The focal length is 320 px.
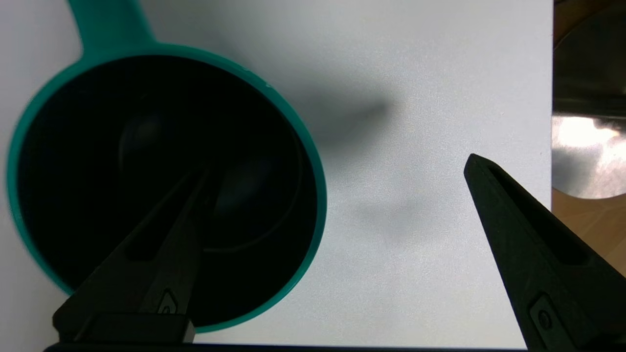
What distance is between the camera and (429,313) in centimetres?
22.8

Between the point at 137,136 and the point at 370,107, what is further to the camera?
the point at 370,107

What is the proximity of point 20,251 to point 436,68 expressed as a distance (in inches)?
10.26

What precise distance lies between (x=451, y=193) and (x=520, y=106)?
6.8cm

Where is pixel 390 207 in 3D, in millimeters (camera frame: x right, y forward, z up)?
(47, 203, -17)

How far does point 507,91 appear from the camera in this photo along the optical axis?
19.3 cm

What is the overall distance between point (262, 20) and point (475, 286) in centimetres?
22.3

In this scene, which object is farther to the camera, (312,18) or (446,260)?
(446,260)

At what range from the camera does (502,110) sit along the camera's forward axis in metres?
0.196

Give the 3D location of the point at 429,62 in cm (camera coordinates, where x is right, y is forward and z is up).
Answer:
(6.5, 18.3, 6.8)

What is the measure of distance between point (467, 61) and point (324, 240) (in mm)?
138

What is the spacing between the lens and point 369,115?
7.32 inches

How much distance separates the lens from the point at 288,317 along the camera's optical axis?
0.699 feet

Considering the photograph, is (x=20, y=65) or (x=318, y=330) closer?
(x=20, y=65)

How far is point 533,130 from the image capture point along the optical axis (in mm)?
202

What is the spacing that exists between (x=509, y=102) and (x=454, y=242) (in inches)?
3.79

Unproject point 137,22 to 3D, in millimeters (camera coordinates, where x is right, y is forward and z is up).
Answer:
(-87, 154, 77)

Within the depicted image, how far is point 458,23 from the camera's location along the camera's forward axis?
17.9 centimetres

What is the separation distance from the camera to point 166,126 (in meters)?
0.163

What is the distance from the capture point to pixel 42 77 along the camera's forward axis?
160 millimetres

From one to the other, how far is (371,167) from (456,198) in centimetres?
6.3
